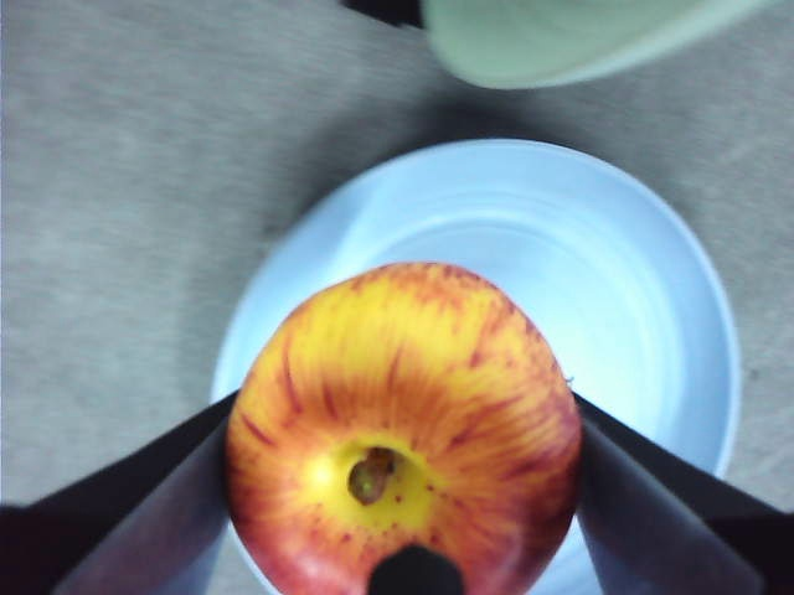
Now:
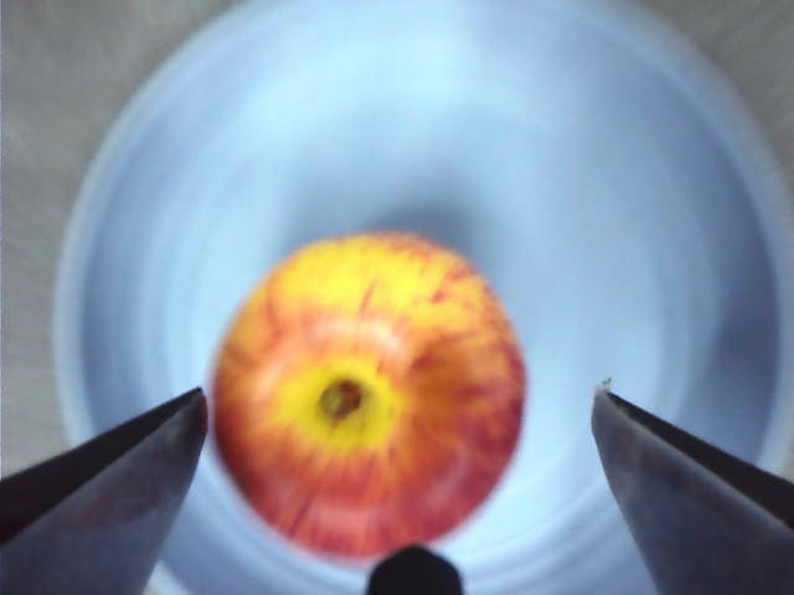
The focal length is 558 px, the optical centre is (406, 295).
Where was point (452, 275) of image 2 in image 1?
moved
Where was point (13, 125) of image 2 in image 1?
[143, 207]
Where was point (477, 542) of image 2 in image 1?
hidden
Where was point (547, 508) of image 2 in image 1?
hidden
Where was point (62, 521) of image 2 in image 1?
on the gripper
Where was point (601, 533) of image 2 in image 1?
hidden
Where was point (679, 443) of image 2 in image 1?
on the gripper
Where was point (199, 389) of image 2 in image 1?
on the gripper
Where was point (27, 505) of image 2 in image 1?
on the gripper
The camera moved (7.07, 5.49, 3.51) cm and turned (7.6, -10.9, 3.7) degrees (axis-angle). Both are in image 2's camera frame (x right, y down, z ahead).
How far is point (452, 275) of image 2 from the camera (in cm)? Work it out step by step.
Same point in image 1: it moved, so can't triangulate
Depth ≈ 11.4 cm
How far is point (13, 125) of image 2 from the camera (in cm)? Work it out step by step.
Same point in image 1: (143, 207)
Lens distortion: small
Corrected for the turn = (143, 207) rotated by (-7.6, 10.9, -3.7) degrees = (263, 298)
Parallax in x = 263 - 13 = 250 px
Pixels from centre = 263 - 406 = -143 px
Depth = (focal length · move right - pixels from centre · move ahead) / parallax = (558 · 7.07 - (-143) · 3.51) / 250 = (3945.06 - (-501.93)) / 250 = 4446.99 / 250 = 17.8 cm
